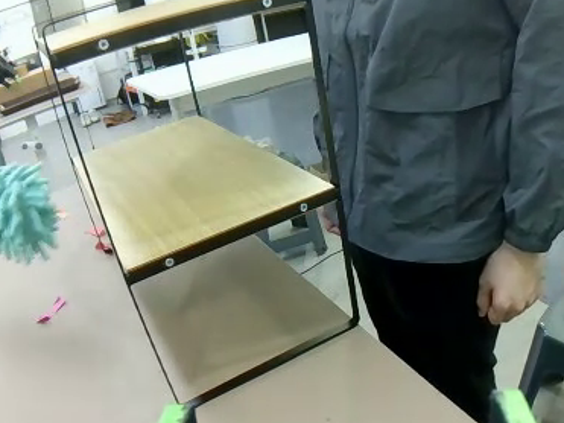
Looking at the spot at pixel (341, 399) and the spot at pixel (391, 171), the one further back is the spot at pixel (391, 171).
The camera sees the spot at pixel (102, 388) at a depth of 54.5 cm.
Of the spot at pixel (19, 314) and the spot at pixel (440, 117), the one in front from the camera's view is the spot at pixel (440, 117).
The depth of the spot at pixel (26, 338) is 65.4 cm.
The distance from the camera to the spot at pixel (269, 315) comes out to 61.2 cm.
